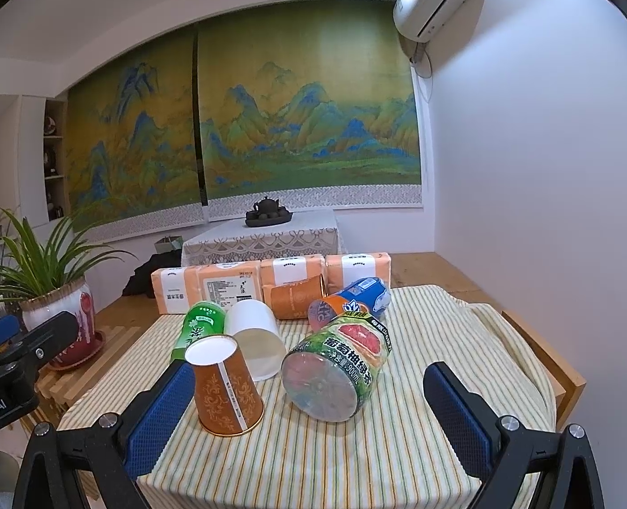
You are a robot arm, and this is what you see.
[request] Along the viewing direction, how far away is the grapefruit-label bottle at (336, 371) in m? Number only.
[reply] 0.206
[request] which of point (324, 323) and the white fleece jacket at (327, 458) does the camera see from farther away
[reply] Not visible.
